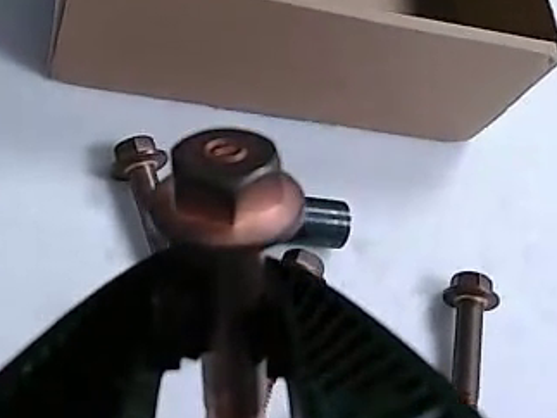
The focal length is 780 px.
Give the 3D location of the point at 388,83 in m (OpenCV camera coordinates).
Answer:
(0.042, -0.048, 0.296)

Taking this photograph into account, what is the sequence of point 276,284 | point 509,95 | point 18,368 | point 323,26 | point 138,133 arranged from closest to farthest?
point 18,368 < point 276,284 < point 323,26 < point 138,133 < point 509,95

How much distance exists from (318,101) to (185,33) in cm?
6.6

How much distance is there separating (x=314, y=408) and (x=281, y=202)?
2.9cm

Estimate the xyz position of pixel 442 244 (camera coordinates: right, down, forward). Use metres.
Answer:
(0.065, 0.014, 0.312)

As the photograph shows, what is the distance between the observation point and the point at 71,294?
24.8cm

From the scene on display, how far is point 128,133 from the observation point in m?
0.283

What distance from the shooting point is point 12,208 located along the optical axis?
9.98 inches

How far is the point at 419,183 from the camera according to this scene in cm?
32.3

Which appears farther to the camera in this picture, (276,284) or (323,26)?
(323,26)

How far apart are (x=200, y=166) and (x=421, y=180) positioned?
228 millimetres

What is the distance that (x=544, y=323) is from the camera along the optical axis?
0.311 metres

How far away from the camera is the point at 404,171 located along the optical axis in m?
0.323

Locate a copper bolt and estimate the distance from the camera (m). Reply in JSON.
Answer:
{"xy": [226, 196], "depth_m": 0.106}

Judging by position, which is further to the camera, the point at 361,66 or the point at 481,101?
the point at 481,101

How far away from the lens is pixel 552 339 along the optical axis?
0.309 m

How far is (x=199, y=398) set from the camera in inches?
9.75
